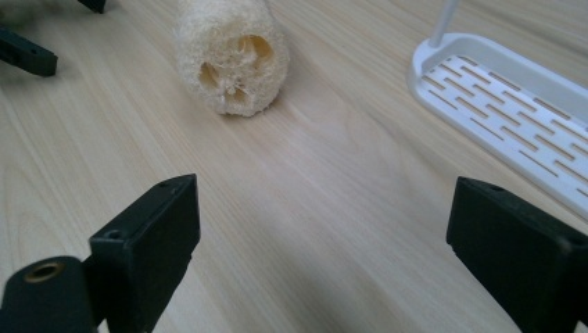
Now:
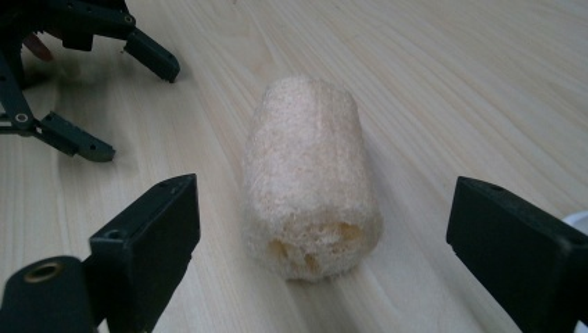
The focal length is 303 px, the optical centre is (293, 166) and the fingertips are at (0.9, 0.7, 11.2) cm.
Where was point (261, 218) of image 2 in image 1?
[190, 40]
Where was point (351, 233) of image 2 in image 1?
[264, 52]
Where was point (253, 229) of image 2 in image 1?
[186, 55]
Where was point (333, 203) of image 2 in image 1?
[241, 15]
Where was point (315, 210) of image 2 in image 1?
[228, 20]
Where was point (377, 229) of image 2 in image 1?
[283, 45]
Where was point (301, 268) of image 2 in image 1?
[234, 98]
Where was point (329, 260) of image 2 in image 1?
[254, 87]
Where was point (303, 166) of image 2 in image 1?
[217, 1]
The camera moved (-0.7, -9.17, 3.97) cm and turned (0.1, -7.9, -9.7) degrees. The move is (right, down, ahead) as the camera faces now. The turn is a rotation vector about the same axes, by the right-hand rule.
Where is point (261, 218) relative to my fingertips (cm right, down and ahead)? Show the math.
Match in image 1: (190, 40)
Lens distortion: small
Without the rotation = (190, 40) rotated by (-0.1, 7.9, 9.7) degrees = (256, 33)
Disparity in y = 33 - 218 = -185 px
Pixels from centre = 33 - 166 = -133 px
Depth = (focal length * move down - pixels from centre * move ahead) / disparity = (303 * (-9.17) - (-133) * 3.97) / (-185) = (-2778.51 - (-528.01)) / (-185) = -2250.5 / (-185) = 12.2 cm
Right of the camera = (x - centre x) * depth / focal length = (261 - 293) * 12.2 / 303 = -1.3 cm
Down from the camera = (y - centre y) * depth / focal length = (218 - 166) * 12.2 / 303 = 2.1 cm
Offset = (right, down, depth) - fingertips = (-1.3, 2.1, 12.2) - (0.9, 0.7, 11.2) = (-2.2, 1.4, 1.0) cm
Would the fingertips close on that exact spot? maybe
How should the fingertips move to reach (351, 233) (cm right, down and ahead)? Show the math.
Match in image 1: (264, 52)
Lens distortion: small
Without the rotation = (264, 52) rotated by (-0.1, 7.9, 9.7) degrees = (325, 53)
Disparity in y = 53 - 233 = -180 px
Pixels from centre = 53 - 166 = -113 px
Depth = (focal length * move down - pixels from centre * move ahead) / disparity = (303 * (-9.17) - (-113) * 3.97) / (-180) = (-2778.51 - (-448.61)) / (-180) = -2329.9 / (-180) = 12.9 cm
Right of the camera = (x - centre x) * depth / focal length = (351 - 293) * 12.9 / 303 = 2.5 cm
Down from the camera = (y - centre y) * depth / focal length = (233 - 166) * 12.9 / 303 = 2.9 cm
Offset = (right, down, depth) - fingertips = (2.5, 2.9, 12.9) - (0.9, 0.7, 11.2) = (1.6, 2.2, 1.7) cm
Would the fingertips close on that exact spot? no
